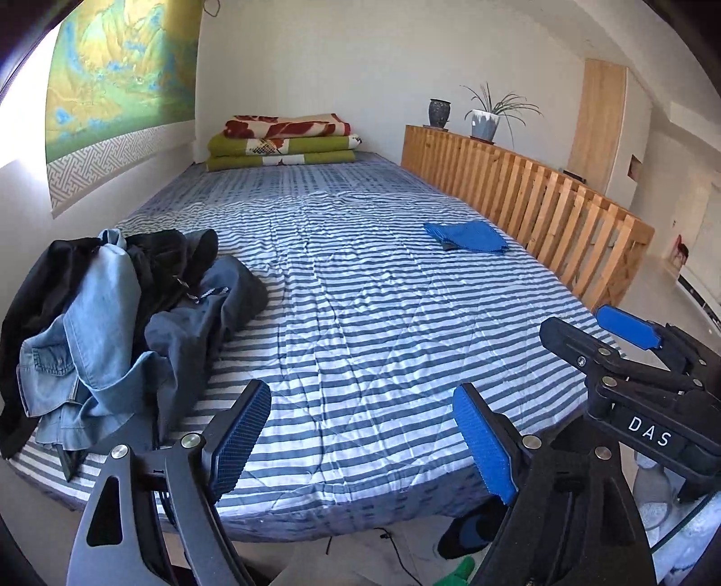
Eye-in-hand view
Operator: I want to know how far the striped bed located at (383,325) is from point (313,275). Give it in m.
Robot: approx. 0.175 m
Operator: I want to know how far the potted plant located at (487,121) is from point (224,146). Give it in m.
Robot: approx. 1.294 m
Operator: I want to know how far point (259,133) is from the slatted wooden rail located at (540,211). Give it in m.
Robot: approx. 1.355 m
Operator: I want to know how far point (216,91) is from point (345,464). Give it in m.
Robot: approx. 2.024 m
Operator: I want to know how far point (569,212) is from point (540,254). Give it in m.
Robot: approx. 0.165 m
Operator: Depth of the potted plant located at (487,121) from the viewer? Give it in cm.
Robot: approx. 88.3 cm
